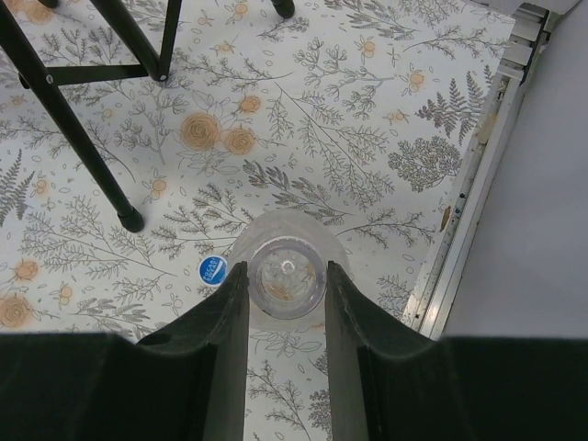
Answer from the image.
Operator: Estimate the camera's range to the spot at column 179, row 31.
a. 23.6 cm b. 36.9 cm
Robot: b
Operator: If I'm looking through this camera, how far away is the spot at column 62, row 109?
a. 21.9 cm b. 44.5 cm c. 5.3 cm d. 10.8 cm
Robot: a
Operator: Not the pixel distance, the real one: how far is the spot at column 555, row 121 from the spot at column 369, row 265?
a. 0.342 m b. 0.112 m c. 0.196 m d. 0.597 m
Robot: c
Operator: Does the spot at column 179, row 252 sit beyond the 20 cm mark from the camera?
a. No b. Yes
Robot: b
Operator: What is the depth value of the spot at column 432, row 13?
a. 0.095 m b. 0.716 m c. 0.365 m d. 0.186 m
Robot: c
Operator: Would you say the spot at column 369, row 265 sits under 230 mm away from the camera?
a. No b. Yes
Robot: a
